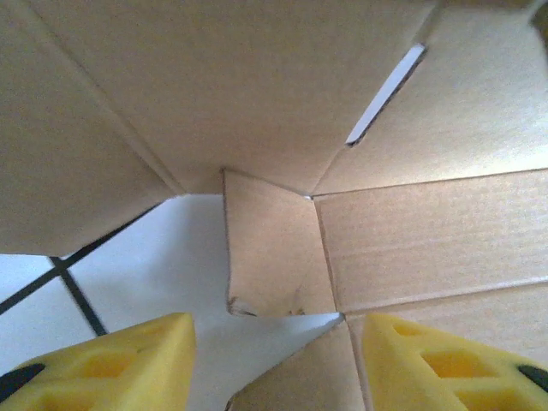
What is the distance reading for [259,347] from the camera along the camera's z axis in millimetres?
118

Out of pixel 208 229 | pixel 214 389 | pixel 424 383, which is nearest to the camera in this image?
pixel 424 383

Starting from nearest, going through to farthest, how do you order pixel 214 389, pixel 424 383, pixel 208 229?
1. pixel 424 383
2. pixel 214 389
3. pixel 208 229

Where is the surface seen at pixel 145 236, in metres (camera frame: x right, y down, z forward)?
(-0.049, 0.011, 0.132)

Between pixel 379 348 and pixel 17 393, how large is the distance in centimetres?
7.4

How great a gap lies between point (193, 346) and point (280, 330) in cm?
3.6

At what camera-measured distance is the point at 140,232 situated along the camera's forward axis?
0.436ft

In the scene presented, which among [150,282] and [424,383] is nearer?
[424,383]

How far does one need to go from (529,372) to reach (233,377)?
0.278 feet

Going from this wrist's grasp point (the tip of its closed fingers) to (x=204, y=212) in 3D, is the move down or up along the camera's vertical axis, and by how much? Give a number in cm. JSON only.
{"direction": "up", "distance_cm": 3.2}

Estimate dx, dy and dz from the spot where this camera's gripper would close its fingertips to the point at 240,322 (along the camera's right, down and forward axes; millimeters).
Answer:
(-13, 7, 27)

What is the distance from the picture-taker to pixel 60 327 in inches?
4.67

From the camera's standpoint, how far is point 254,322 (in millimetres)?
121

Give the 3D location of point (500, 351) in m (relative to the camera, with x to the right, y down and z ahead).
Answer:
(0.047, 0.030, 0.070)

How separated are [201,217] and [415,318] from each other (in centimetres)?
8.8

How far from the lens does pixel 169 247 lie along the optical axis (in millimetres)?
131

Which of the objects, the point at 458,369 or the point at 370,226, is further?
the point at 370,226

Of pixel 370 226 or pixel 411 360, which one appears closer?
pixel 411 360

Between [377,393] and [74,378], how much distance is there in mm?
68

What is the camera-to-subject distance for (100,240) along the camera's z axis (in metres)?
0.131

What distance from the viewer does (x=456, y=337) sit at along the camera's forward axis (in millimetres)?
75

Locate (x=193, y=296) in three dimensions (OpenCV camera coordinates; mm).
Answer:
(-29, 33, 124)

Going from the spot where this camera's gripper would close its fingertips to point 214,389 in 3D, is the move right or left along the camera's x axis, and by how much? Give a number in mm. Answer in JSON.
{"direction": "left", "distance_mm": 21}

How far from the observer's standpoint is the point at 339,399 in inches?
4.38

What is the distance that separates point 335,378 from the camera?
113 millimetres

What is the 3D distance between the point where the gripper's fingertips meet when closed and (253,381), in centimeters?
3.1
